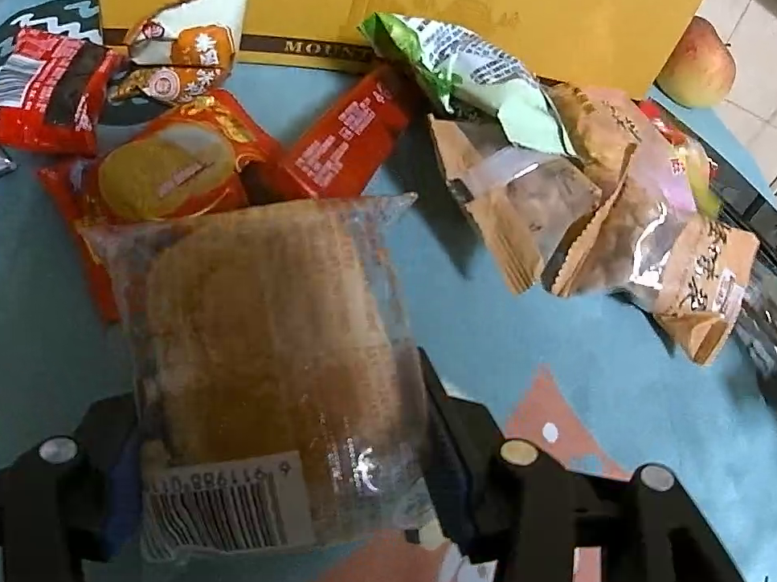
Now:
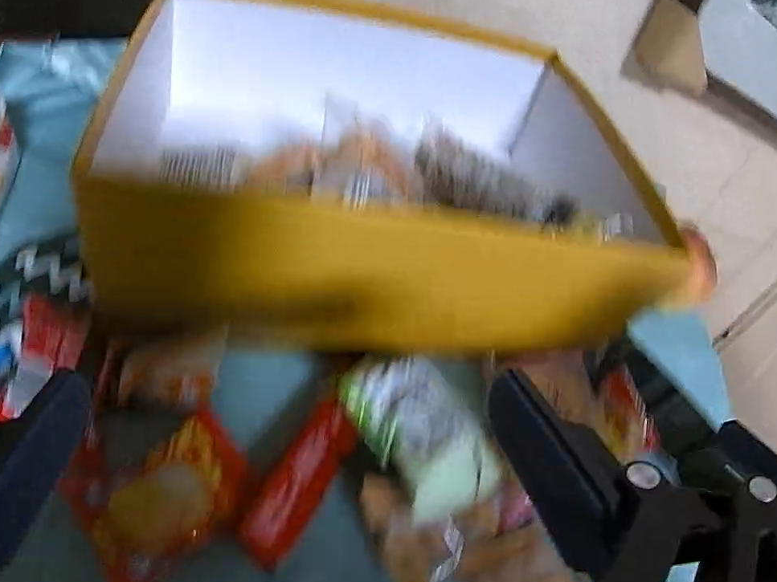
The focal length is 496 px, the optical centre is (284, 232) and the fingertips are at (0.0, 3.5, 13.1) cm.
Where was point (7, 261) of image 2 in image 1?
[0, 28]
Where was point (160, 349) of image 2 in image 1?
[170, 6]
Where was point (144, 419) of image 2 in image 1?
[147, 122]
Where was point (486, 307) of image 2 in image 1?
[520, 4]
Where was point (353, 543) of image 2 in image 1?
[424, 241]
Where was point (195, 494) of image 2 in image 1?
[216, 150]
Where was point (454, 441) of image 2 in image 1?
[523, 76]
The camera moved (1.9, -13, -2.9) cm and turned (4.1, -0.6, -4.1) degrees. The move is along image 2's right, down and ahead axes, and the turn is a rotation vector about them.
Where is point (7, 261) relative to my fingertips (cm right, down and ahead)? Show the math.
Match in image 1: (0, 28)
Lens distortion: too large to triangulate
Depth by eye ≈ 27.2 cm
Right of the camera ≈ -17.1 cm
Down from the camera ≈ 1.8 cm
Offset = (right, down, depth) - fingertips = (-17.1, 1.8, 27.2) - (0.0, 3.5, 13.1) = (-17.1, -1.7, 14.1) cm
Between the fingers? no
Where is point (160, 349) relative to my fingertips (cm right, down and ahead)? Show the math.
Match in image 1: (170, 6)
Lens distortion: too large to triangulate
Depth by eye ≈ 21.3 cm
Right of the camera ≈ -5.6 cm
Down from the camera ≈ 5.3 cm
Offset = (right, down, depth) - fingertips = (-5.6, 5.3, 21.3) - (0.0, 3.5, 13.1) = (-5.6, 1.8, 8.2) cm
Between the fingers? no
